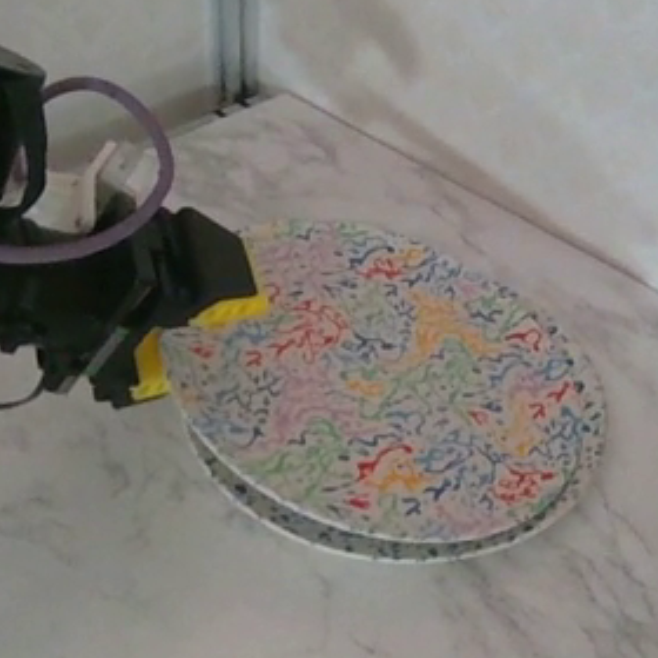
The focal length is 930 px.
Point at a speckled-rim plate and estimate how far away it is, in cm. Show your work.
Pixel: (405, 407)
Endpoints: (216, 332), (595, 465)
Span in pixels = sqrt((595 - 216)^2 + (465 - 332)^2) = 402 px
True span ≈ 23.1 cm
Distance from the camera = focal length * true span / span in pixels = 930 * 23.1 / 402 = 53.4 cm
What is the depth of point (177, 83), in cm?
88.1
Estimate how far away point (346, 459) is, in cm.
50.8
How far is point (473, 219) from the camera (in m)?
0.729
